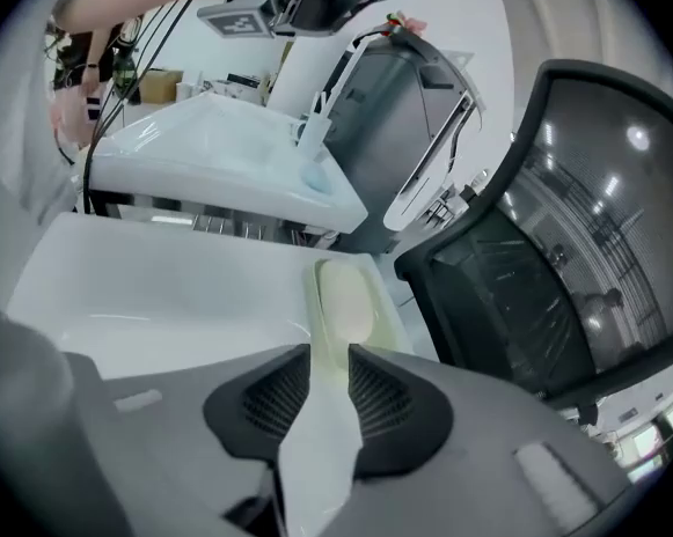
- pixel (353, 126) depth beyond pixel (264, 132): 147 mm.
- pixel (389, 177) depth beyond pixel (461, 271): 356 mm.
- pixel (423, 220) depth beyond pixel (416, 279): 2514 mm.
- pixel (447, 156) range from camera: 658 mm.
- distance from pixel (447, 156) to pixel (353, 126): 475 mm.
